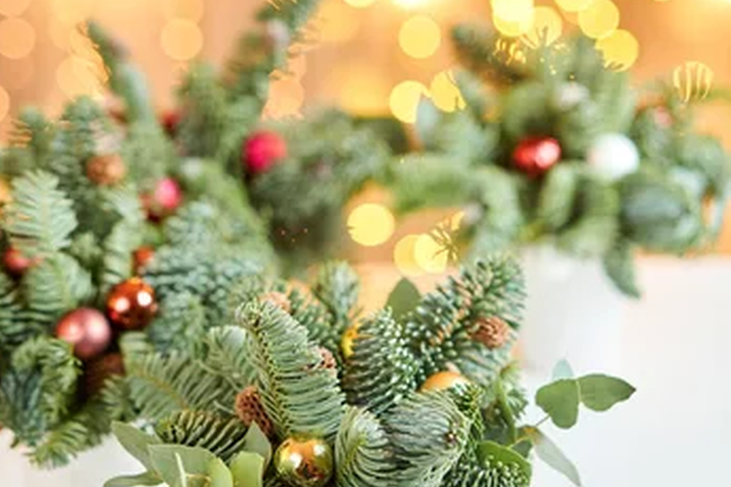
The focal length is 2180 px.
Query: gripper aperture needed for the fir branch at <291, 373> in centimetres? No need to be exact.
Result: 3 cm
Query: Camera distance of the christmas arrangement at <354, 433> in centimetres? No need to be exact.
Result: 107 cm
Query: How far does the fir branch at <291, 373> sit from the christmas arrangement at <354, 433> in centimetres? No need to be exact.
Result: 4 cm
